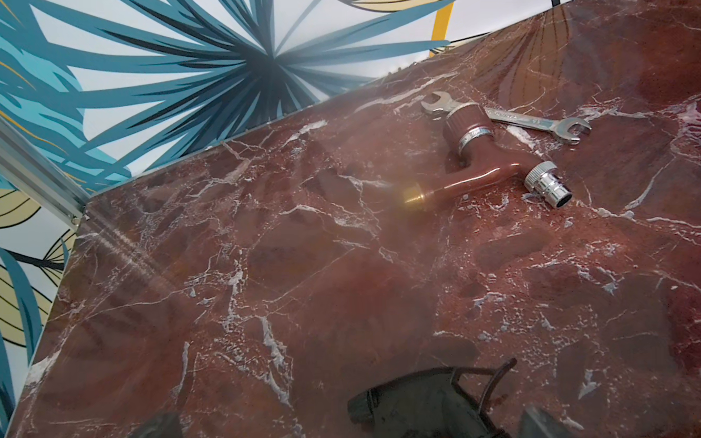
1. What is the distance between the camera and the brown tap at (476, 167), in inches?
10.8
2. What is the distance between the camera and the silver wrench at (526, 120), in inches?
12.4
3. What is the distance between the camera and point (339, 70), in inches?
17.3
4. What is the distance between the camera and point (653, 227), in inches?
9.2
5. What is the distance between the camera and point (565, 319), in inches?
8.4
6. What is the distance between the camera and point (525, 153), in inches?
10.7
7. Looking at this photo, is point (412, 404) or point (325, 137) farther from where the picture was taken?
point (325, 137)
